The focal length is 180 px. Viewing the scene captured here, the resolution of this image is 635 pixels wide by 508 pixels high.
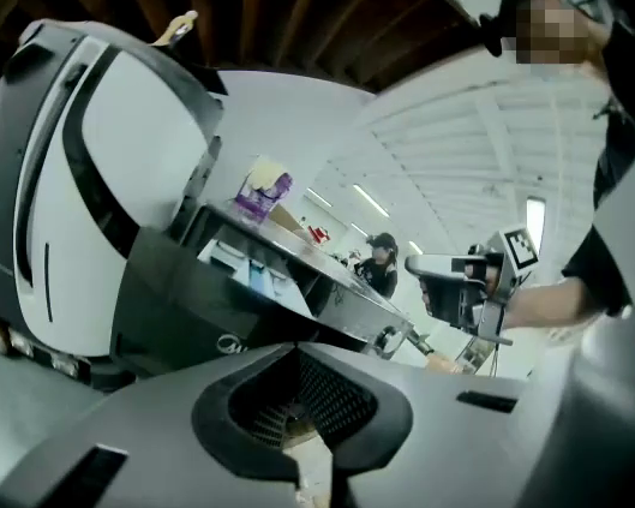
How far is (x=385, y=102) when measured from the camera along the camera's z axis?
144.0 cm

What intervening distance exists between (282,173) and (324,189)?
4.576 metres

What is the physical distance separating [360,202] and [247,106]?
3.899 m

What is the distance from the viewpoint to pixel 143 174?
264 mm

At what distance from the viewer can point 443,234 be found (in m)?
3.800

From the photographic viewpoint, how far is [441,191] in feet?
8.455

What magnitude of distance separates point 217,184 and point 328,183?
3669 millimetres

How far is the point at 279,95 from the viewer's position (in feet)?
4.087

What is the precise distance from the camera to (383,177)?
325.8cm

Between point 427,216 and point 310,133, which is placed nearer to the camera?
point 310,133

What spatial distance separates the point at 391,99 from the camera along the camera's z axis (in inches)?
53.61

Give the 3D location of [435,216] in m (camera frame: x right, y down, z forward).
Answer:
(2.371, -0.741, 3.351)

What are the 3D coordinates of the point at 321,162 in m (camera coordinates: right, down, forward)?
(0.048, -0.878, 1.648)

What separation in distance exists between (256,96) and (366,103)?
3.683ft

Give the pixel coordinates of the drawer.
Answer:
(259, 274)

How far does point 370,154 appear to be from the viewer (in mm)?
2800

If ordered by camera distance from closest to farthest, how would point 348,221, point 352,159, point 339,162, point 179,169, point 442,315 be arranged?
point 442,315 < point 179,169 < point 352,159 < point 339,162 < point 348,221

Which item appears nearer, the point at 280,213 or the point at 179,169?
the point at 179,169
